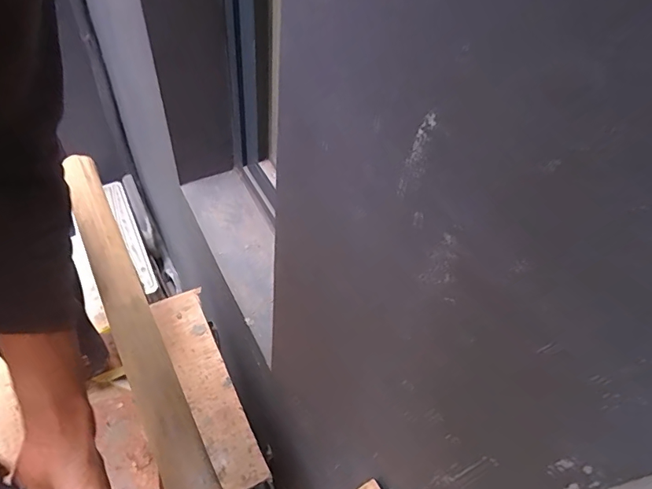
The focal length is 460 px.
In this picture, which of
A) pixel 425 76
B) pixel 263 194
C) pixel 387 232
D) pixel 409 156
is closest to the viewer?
pixel 425 76

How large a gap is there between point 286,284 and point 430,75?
12.42 inches

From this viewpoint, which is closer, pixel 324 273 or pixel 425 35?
pixel 425 35

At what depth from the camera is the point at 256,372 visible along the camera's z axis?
87.9cm

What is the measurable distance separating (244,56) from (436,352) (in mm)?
672

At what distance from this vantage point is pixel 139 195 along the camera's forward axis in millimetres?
1979

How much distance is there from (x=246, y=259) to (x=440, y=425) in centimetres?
63.9

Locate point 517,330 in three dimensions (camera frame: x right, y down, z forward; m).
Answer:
(0.081, 0.038, 0.210)

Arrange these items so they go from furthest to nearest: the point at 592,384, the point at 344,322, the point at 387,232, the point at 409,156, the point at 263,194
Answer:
the point at 263,194, the point at 344,322, the point at 387,232, the point at 409,156, the point at 592,384

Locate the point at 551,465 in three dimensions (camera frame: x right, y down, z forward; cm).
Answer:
(10.1, 10.2, 21.7)

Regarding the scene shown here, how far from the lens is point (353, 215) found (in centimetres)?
30.6

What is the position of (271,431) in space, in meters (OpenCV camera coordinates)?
(-0.118, 0.398, 0.936)

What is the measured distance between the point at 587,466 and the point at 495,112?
14.7 centimetres

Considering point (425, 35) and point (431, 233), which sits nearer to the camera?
point (425, 35)

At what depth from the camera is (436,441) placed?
0.31 metres

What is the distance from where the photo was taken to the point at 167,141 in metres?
0.93

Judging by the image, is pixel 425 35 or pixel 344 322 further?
pixel 344 322

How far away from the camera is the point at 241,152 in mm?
953

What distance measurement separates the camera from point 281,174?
391 millimetres

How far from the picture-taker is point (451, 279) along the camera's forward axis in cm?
23.7

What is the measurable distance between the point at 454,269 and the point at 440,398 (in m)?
0.10

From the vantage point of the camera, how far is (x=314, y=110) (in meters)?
0.30

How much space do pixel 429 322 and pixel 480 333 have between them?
0.04m
